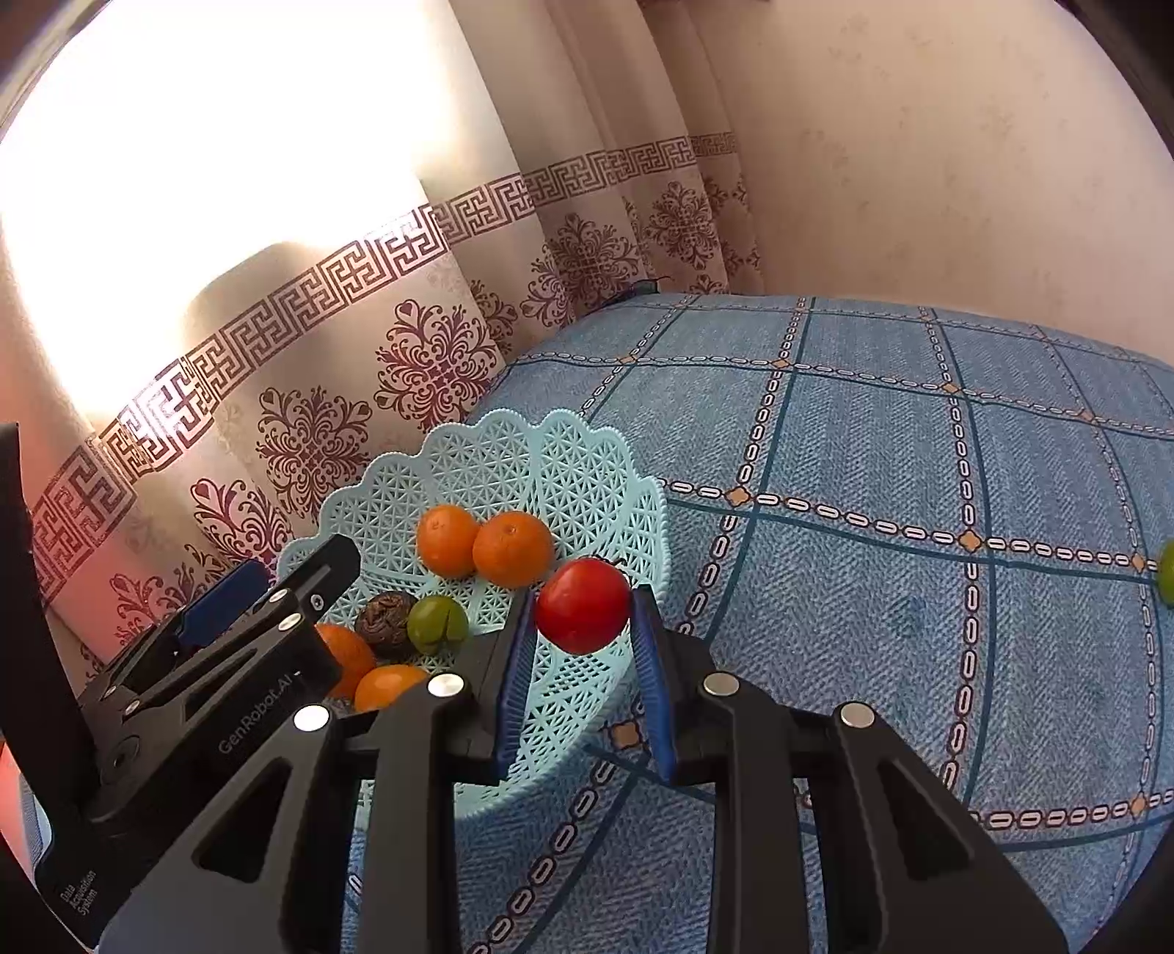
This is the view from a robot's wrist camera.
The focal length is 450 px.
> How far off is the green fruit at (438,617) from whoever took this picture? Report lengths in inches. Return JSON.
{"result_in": 7.4}
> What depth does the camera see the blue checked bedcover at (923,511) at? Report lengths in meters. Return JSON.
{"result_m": 0.176}
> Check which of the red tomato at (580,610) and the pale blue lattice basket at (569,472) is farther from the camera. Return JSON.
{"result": "pale blue lattice basket"}
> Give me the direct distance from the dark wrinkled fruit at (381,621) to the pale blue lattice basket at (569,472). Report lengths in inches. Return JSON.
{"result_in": 4.8}
